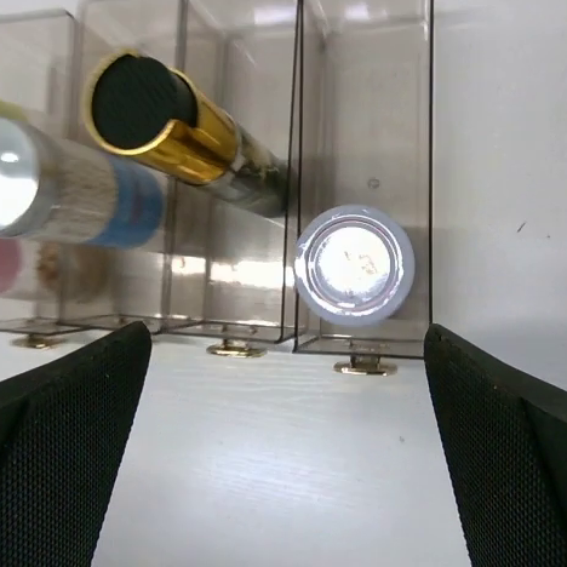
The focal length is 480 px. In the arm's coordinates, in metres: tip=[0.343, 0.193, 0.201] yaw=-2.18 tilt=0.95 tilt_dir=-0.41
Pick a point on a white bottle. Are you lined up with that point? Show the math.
White bottle: at (354, 262)
Where the gripper would land if it went straight down: (343, 320)
Offset right in the image: about 0.007 m
Offset up in the image: about 0.029 m
Image right, in the arm's axes = (cos(yaw), sin(yaw)) = (cos(-2.18), sin(-2.18)) = (-0.572, -0.820)
Image up, in the arm's axes = (-sin(yaw), cos(yaw)) = (0.820, -0.572)
Move = offset right * image right + offset up * image up = 0.007 * (-0.572, -0.820) + 0.029 * (0.820, -0.572) = (0.020, -0.022) m
New position = tip + move = (0.343, 0.193) + (0.020, -0.022) = (0.363, 0.171) m
Distance to move = sqrt(0.020^2 + (-0.022)^2) = 0.030 m
Lined up (within 0.02 m)? 0.030 >= 0.02, so no
